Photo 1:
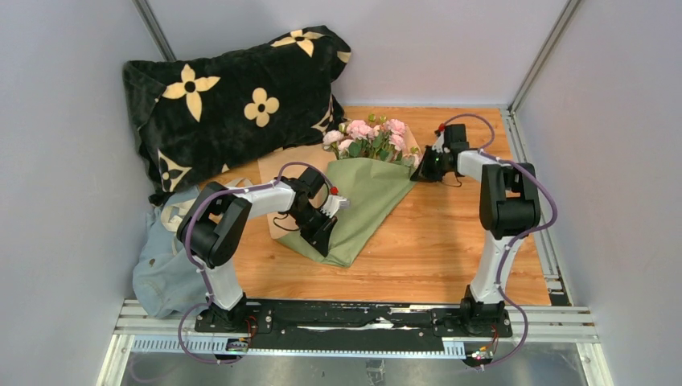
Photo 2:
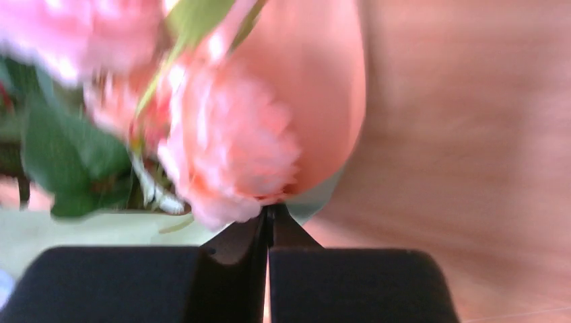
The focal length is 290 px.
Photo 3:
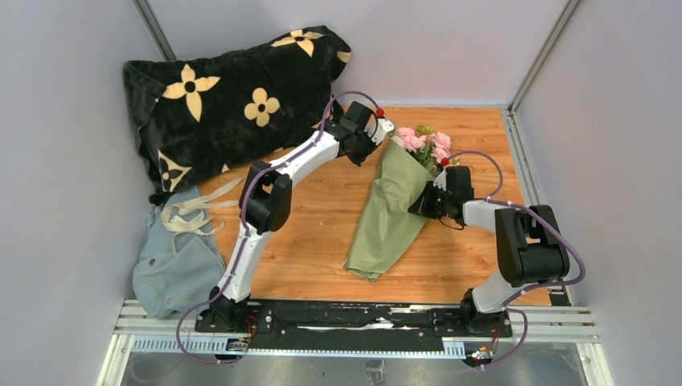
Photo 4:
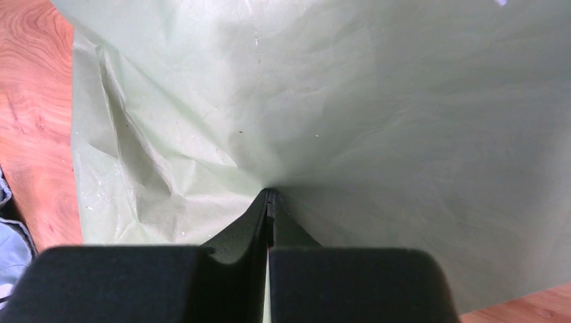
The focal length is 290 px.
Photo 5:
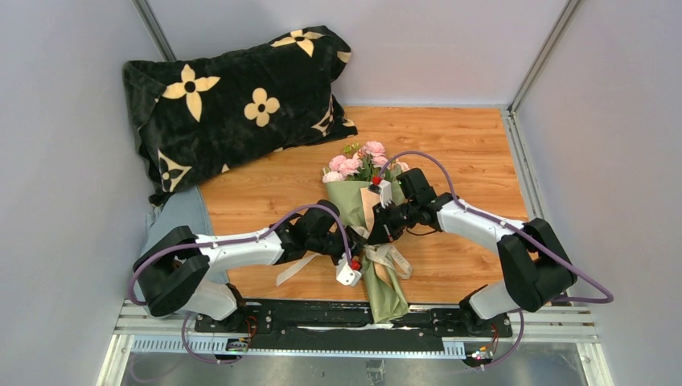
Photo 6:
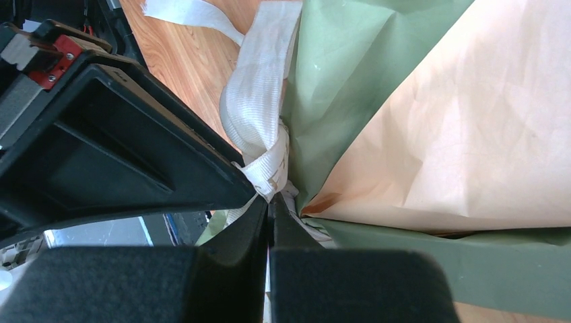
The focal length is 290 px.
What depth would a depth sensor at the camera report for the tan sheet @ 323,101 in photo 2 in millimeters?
Roughly 115 millimeters
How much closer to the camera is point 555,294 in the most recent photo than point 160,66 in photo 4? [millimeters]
84 millimeters
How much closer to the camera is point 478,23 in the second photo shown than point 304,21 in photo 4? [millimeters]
34 millimeters
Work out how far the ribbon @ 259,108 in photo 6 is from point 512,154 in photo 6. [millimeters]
Roughly 88 millimeters
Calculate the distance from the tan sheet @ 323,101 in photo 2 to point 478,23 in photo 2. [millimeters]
Roughly 54 millimeters
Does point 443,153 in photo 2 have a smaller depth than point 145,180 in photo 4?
Yep
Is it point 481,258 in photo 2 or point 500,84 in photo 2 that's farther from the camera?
Point 481,258 in photo 2
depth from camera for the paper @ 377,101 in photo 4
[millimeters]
Roughly 109 millimeters
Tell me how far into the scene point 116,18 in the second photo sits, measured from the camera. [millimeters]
Roughly 102 millimeters
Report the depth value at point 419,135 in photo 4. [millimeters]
Roughly 105 millimeters
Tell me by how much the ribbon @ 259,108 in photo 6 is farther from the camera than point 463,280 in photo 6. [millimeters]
Roughly 28 millimeters
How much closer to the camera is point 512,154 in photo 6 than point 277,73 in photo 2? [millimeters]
46 millimeters
